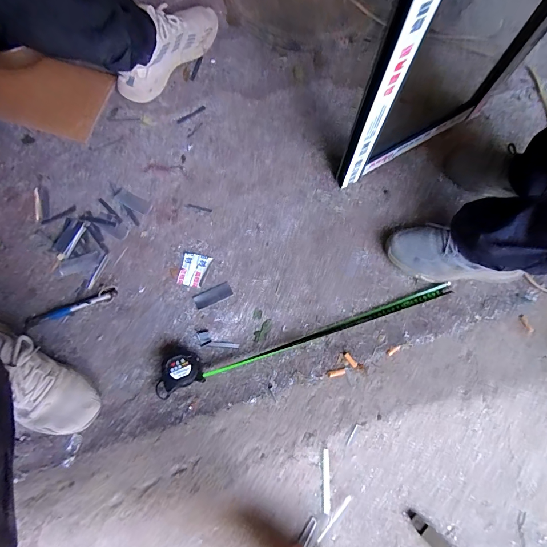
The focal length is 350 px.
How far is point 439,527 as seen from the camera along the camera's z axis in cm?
57.8

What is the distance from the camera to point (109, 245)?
728 mm

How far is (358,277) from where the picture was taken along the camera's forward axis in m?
0.722

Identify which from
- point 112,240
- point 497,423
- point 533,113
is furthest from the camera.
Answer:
point 533,113

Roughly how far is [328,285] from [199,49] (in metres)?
0.635

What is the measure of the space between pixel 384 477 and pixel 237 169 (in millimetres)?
667

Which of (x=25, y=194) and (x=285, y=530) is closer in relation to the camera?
(x=285, y=530)

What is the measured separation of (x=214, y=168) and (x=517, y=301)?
700mm

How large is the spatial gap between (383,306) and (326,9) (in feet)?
2.582

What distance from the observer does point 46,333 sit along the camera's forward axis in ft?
2.190

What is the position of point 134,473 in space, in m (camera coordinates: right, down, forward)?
(-0.237, 0.341, 0.591)

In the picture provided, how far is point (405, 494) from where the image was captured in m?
0.586

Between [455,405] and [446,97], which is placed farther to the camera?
[446,97]

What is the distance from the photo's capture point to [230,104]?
0.824 m

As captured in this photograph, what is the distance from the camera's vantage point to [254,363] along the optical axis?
2.177ft

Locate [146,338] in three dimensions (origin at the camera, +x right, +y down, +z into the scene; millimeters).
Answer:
(-250, 129, 684)

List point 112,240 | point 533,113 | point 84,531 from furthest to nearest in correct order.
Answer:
point 533,113
point 112,240
point 84,531

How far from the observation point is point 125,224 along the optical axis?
74.1 centimetres

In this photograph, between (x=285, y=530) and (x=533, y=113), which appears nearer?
(x=285, y=530)

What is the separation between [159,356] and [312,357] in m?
0.295

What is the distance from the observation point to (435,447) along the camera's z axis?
602mm

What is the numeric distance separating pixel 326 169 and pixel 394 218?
0.187 m

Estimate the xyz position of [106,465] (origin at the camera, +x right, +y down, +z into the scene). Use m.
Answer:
(-0.288, 0.332, 0.599)
